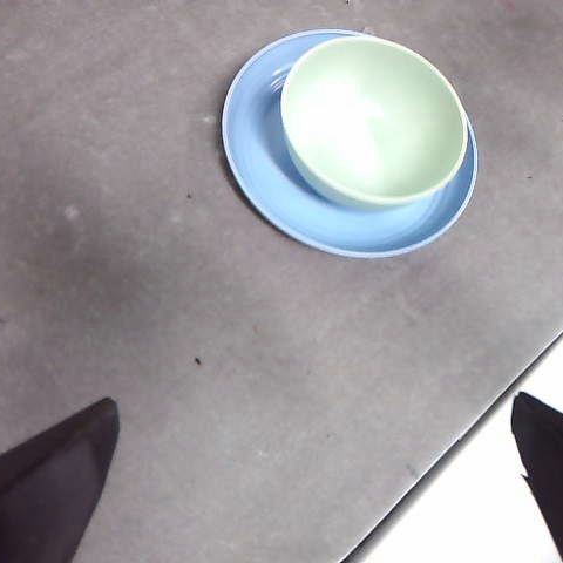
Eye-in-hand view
1. If the bowl at pixel <374, 126> were pushed sideways toward the image's nearest edge, would it go left or right?
A: right B: left
A
2. Suppose the arm on whichever side of the frame is closer handles the bowl at pixel <374, 126>. Is that the right-side arm?
A: no B: yes
B
